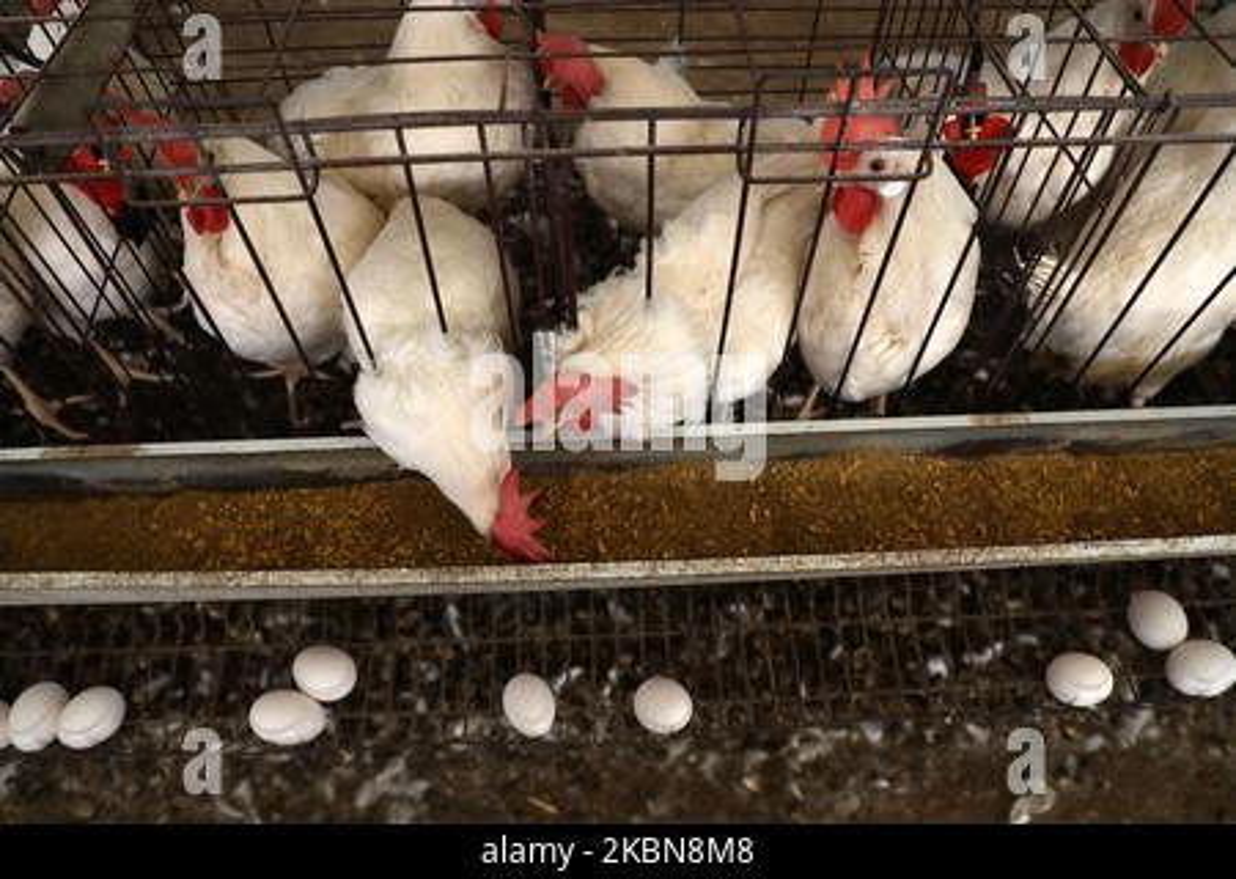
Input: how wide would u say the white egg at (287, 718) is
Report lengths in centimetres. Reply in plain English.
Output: Roughly 4.0 cm.
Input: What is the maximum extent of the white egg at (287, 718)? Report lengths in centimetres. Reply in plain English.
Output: Around 5.6 cm long.
